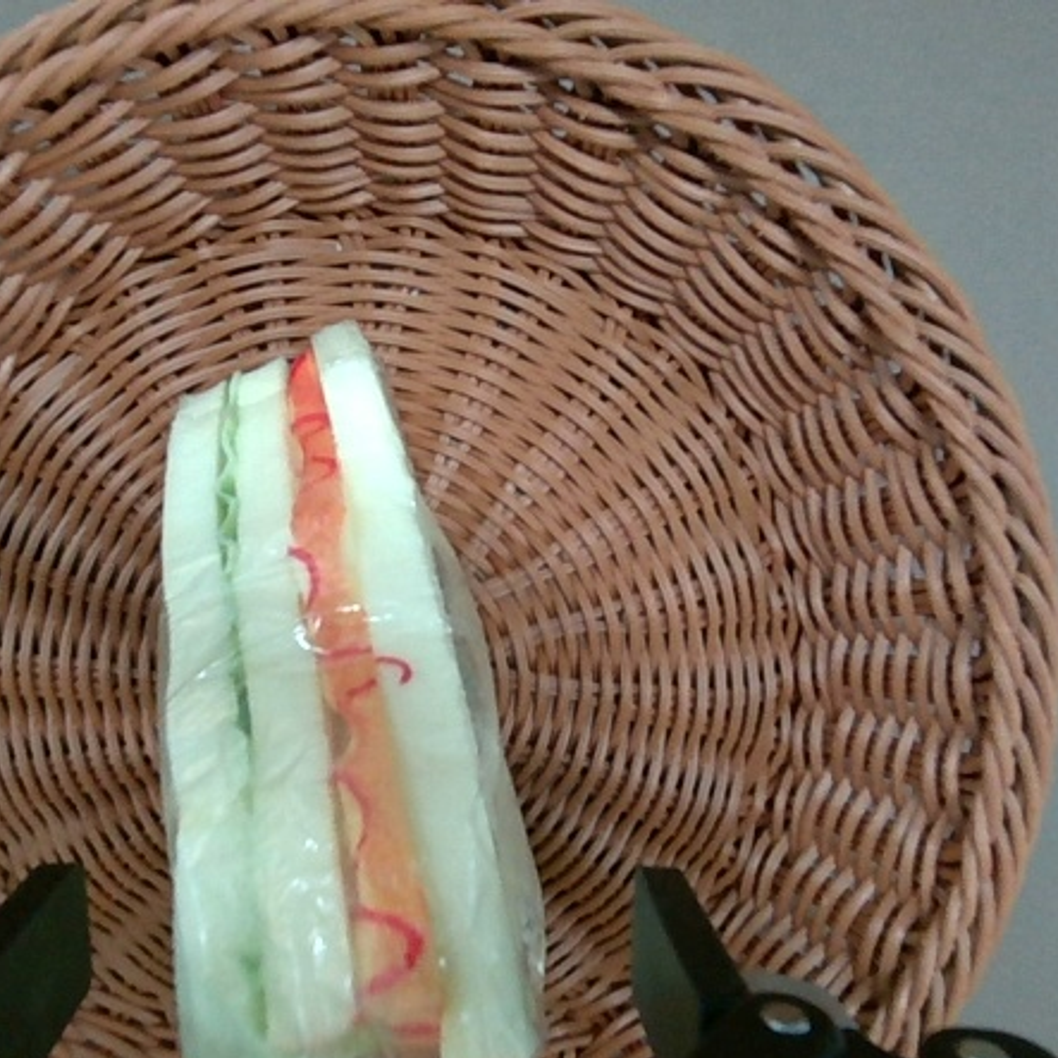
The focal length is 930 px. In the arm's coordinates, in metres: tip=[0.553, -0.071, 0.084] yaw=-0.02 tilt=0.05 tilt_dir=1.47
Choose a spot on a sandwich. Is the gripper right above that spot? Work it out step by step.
Sandwich: at (335, 767)
Where the gripper would land: (367, 882)
Error right in the image ≈ -0.004 m
Error up in the image ≈ 0.028 m
Image right, in the arm's axes = (cos(yaw), sin(yaw)) = (cos(-0.02), sin(-0.02)) = (1.000, -0.020)
Image up, in the arm's axes = (-sin(yaw), cos(yaw)) = (0.020, 1.000)
Move = error right × image right + error up × image up = -0.004 × (1.000, -0.020) + 0.028 × (0.020, 1.000) = (-0.003, 0.028) m
Target = tip + move = (0.553, -0.071) + (-0.003, 0.028) = (0.550, -0.043) m
Length of the move = √((-0.003)² + 0.028²) = 0.028 m
Lined up (within 0.02 m)? 0.028 ≥ 0.02, so no
